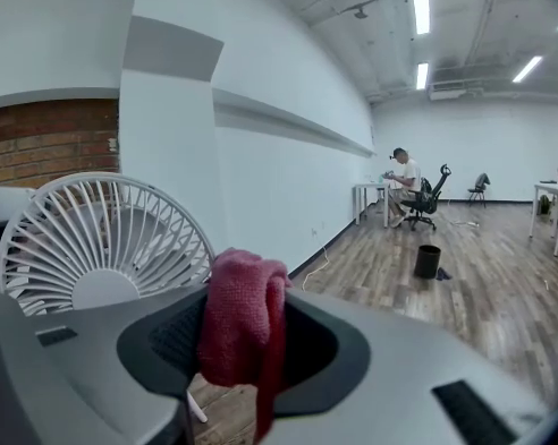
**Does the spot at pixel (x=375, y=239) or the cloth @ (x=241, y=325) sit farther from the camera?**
The spot at pixel (x=375, y=239) is further away.

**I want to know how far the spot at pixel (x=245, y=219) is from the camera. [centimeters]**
Roughly 111.5cm.

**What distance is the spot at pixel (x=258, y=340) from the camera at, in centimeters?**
I'd estimate 7.6cm.

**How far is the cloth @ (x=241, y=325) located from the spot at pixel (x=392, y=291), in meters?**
It comes to 1.680m.

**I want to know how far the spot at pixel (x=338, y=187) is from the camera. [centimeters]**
I'd estimate 238.9cm.

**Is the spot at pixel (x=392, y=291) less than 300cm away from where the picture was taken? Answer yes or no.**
yes

